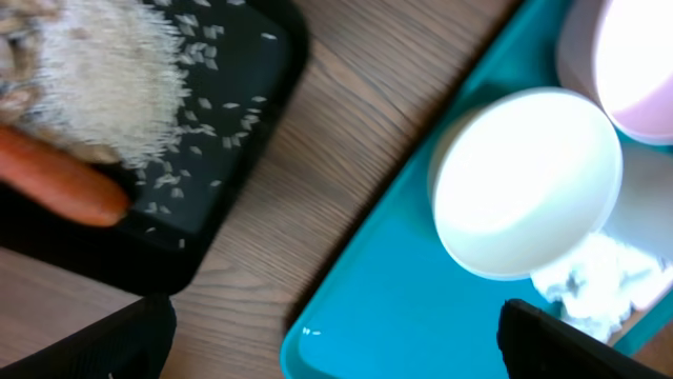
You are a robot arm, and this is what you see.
Question: What is the camera-frame offset (left/right, up/down, forward/back) of the carrot at (43, 173) relative to the teal tray at (398, 319)? Answer in mm. Count right and up and forward as positive. Return JSON.
Answer: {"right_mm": -214, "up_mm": 118, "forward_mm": -98}

Question: Moving left or right — which one takes the gripper away from the white bowl at (527, 164)? Return JSON.
Answer: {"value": "left"}

Question: quick one: does the black tray at (143, 262) have to move left or right to line up with the gripper? Return JSON.
Answer: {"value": "right"}

Question: In the image, going from the teal tray at (398, 319) to the black tray at (143, 262), is the direction up or down? Return JSON.
Answer: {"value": "up"}

Question: Which direction in the image, down or up, should the white bowl at (527, 164) be moved toward the black tray at (143, 262)? Return JSON.
Answer: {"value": "down"}

Question: gripper goes 400 mm forward, fingertips past the white bowl at (527, 164)? Return JSON.
Answer: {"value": true}

